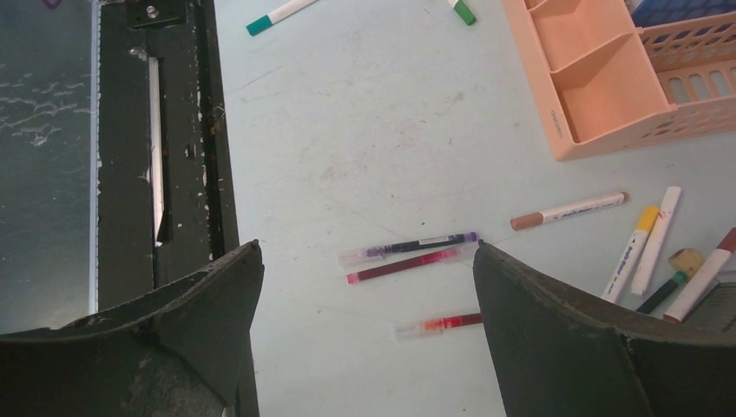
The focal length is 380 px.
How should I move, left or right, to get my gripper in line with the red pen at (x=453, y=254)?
right
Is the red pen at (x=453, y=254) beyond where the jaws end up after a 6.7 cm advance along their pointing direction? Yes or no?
Yes.
